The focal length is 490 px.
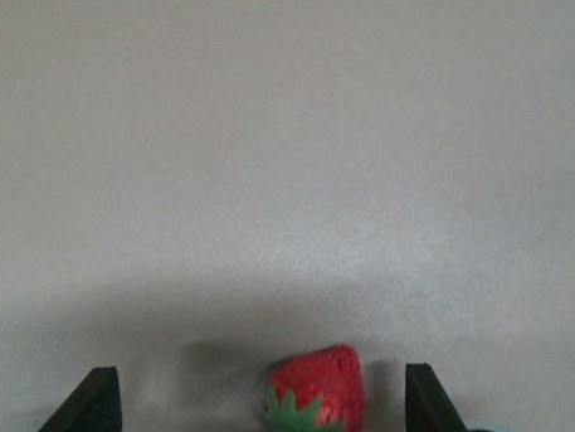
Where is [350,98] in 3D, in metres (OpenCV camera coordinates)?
(0.025, -0.046, 0.190)

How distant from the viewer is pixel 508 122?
0.19 m

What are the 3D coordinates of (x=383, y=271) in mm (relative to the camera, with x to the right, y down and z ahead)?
(35, 20, 177)

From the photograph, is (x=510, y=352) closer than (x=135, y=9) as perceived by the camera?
Yes

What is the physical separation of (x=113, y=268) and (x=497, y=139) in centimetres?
15.3

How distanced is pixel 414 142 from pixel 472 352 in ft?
0.26

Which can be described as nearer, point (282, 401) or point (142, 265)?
point (282, 401)

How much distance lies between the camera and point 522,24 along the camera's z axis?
0.20 meters

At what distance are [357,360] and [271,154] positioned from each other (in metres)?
0.08

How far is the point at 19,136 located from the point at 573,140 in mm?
215

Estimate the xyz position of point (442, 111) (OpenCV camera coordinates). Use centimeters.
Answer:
(6.1, -4.1, 18.8)

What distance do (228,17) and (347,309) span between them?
12.5cm

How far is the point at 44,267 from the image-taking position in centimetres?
17.8

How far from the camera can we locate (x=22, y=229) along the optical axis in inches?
7.12

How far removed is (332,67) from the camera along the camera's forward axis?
192 mm

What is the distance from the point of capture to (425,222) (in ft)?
0.59

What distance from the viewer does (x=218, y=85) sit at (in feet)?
0.63

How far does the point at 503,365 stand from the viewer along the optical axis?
0.17 metres

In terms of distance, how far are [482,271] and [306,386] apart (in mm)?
77

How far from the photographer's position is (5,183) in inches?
7.27

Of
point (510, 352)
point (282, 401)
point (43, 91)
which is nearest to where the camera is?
point (282, 401)

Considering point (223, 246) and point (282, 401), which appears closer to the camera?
point (282, 401)

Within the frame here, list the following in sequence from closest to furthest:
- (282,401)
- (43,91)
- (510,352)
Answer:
(282,401) < (510,352) < (43,91)
